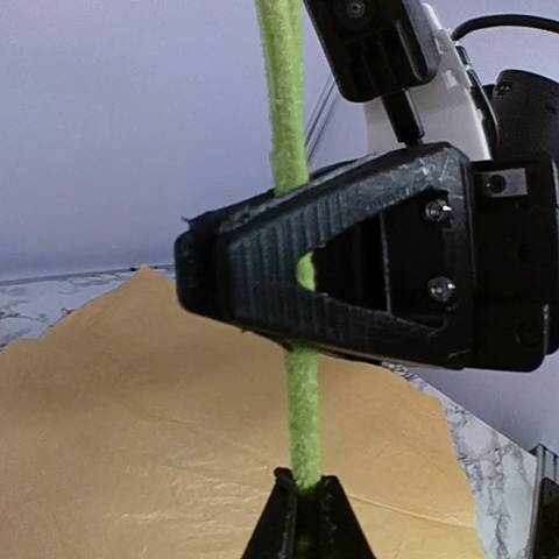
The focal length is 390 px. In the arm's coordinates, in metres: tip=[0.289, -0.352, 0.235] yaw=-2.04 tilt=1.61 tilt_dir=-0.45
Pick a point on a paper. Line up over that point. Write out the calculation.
Paper: pixel (124, 436)
Where the gripper would land: (309, 491)
Gap right in the image ≈ -0.089 m
Gap up in the image ≈ 0.177 m
Image right, in the arm's axes = (cos(yaw), sin(yaw)) = (cos(-2.04), sin(-2.04)) = (-0.452, -0.892)
Image up, in the arm's axes = (-sin(yaw), cos(yaw)) = (0.892, -0.452)
Move = gap right × image right + gap up × image up = -0.089 × (-0.452, -0.892) + 0.177 × (0.892, -0.452) = (0.198, -0.001) m
New position = tip + move = (0.289, -0.352) + (0.198, -0.001) = (0.487, -0.353) m
Length of the move = √(0.198² + (-0.001)²) = 0.198 m
Lined up already (within 0.02 m)? 0.198 ≥ 0.02, so no
